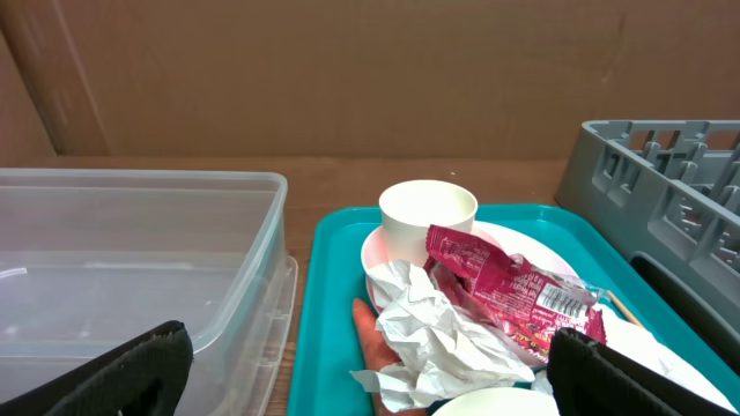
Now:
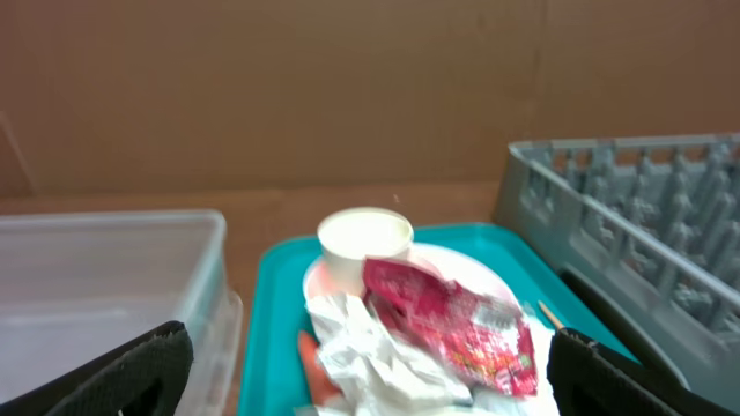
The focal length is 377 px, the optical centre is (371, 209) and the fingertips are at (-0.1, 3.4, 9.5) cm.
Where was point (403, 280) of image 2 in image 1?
[468, 253]
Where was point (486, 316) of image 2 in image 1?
[553, 298]
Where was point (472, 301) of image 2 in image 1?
[539, 281]
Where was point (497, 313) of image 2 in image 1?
[566, 296]
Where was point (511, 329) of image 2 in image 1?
[581, 315]
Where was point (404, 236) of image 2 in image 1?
[468, 208]
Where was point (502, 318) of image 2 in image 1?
[571, 302]
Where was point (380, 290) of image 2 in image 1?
[444, 262]
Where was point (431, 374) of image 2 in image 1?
[496, 352]
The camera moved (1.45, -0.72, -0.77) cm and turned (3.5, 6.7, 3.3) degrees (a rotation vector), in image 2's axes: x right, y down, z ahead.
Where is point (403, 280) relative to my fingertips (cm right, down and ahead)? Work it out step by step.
Same point in image 1: (468, 253)
Lens distortion: small
With the camera's turn undone = (468, 253) rotated by (-3.5, -6.7, -3.3) degrees = (426, 271)
Disparity in x = 426 - 403 = 23 px
Pixels from centre = 426 - 371 = 55 px
Depth = (focal length × move right - pixels from centre × move ahead) / disparity = (377 × 1.45 - 55 × (-0.77)) / 23 = (546.65 - (-42.35)) / 23 = 589 / 23 = 25.6 cm
Right of the camera = (x - centre x) × depth / focal length = (403 - 371) × 25.6 / 377 = 2.2 cm
Down from the camera = (y - centre y) × depth / focal length = (280 - 209) × 25.6 / 377 = 4.8 cm
Offset = (right, down, depth) - fingertips = (2.2, 4.8, 25.6) - (-0.1, 3.4, 9.5) = (2.3, 1.4, 16.1) cm
Between the fingers? no
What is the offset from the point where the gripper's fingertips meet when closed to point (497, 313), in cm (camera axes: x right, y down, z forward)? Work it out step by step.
Same point in image 1: (566, 296)
Lens distortion: small
With the camera's turn undone = (566, 296) rotated by (-3.5, -6.7, -3.3) degrees = (521, 306)
Disparity in x = 521 - 497 = 24 px
Pixels from centre = 521 - 371 = 150 px
Depth = (focal length × move right - pixels from centre × move ahead) / disparity = (377 × 1.45 - 150 × (-0.77)) / 24 = (546.65 - (-115.5)) / 24 = 662.15 / 24 = 27.6 cm
Right of the camera = (x - centre x) × depth / focal length = (497 - 371) × 27.6 / 377 = 9.2 cm
Down from the camera = (y - centre y) × depth / focal length = (313 - 209) × 27.6 / 377 = 7.6 cm
Offset = (right, down, depth) - fingertips = (9.2, 7.6, 27.6) - (-0.1, 3.4, 9.5) = (9.3, 4.2, 18.1) cm
Between the fingers? no
